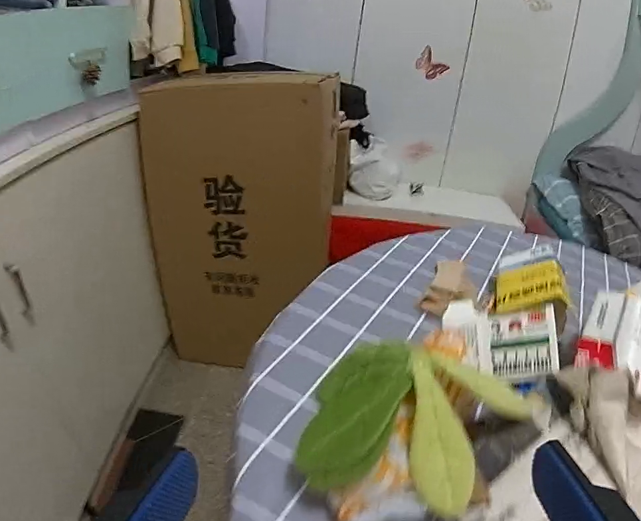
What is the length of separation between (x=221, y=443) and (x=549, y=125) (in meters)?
1.61

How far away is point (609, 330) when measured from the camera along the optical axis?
0.23m

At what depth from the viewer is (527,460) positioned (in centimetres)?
17.2

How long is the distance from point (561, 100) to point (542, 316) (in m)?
1.52

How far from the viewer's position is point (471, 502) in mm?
161

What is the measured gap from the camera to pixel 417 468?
0.528ft

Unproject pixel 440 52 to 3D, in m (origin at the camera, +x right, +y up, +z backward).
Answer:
(0.415, 0.790, -1.335)

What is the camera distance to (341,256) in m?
1.40

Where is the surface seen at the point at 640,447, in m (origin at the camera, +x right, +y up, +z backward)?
(0.184, -0.100, -0.162)

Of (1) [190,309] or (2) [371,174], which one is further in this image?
(2) [371,174]

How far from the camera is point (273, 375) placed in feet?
0.84

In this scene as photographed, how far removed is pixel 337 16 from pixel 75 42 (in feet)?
3.10

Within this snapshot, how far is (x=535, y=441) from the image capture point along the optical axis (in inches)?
7.06

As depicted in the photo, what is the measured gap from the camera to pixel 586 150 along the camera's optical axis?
1.33m

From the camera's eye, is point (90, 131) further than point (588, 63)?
No

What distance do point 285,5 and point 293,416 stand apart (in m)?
1.51

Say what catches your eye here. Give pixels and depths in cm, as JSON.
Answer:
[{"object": "tall cardboard box", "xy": [234, 207], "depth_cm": 96.2}, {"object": "crumpled brown paper bag", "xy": [613, 440], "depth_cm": 15.7}]
